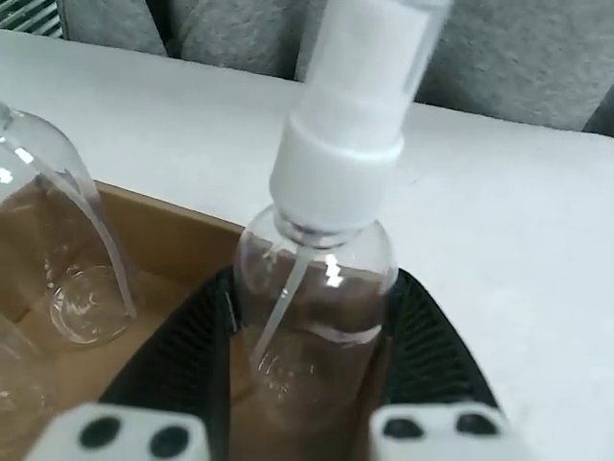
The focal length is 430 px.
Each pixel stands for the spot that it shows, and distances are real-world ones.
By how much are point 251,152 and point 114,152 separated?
0.276ft

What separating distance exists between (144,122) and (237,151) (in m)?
0.068

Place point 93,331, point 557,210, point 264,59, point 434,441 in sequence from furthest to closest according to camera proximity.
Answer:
point 264,59 → point 557,210 → point 93,331 → point 434,441

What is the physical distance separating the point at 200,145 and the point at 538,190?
0.213 meters

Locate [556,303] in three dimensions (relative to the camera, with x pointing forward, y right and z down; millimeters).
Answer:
(217, 120, 37)

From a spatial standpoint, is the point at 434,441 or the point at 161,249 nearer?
the point at 434,441

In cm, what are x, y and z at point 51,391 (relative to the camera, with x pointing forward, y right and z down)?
(17.3, -10.6, 6.4)

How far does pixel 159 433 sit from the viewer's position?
73mm

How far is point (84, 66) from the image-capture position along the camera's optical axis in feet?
1.072

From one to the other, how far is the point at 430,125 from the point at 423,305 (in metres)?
0.215

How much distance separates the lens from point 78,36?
36.8 centimetres

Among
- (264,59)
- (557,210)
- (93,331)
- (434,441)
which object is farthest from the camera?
(264,59)

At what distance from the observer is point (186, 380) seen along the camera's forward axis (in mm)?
91

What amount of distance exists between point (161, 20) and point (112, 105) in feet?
0.327

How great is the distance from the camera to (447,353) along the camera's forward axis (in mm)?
98

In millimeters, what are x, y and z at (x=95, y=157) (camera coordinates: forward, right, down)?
(266, -135, -44)

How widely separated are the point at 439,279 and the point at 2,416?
0.639 ft

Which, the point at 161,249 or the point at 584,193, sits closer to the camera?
the point at 161,249

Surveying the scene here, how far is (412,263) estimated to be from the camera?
0.226 m

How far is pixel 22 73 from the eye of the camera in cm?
31.0

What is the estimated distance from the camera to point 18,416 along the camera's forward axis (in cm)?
16.2

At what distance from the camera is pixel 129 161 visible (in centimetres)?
26.5

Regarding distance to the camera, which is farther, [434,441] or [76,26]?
[76,26]
